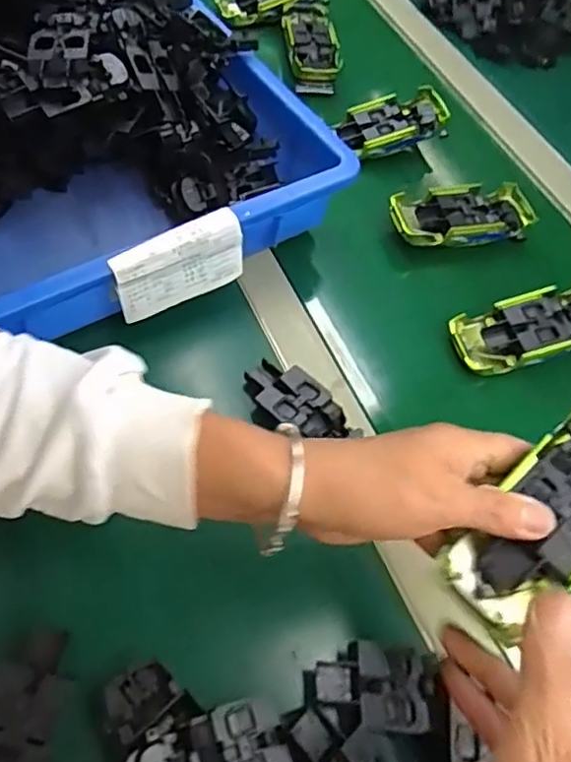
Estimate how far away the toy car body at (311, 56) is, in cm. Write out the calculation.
Edge pixels: (304, 7), (321, 95)
Real size ≈ 10.2 cm
Apparent size = √((321 - 304)² + (95 - 7)²) = 90 px
Focal length ≈ 630 px
Depth = focal length × real size / apparent size = 630 × 10.2 / 90 = 71.4 cm
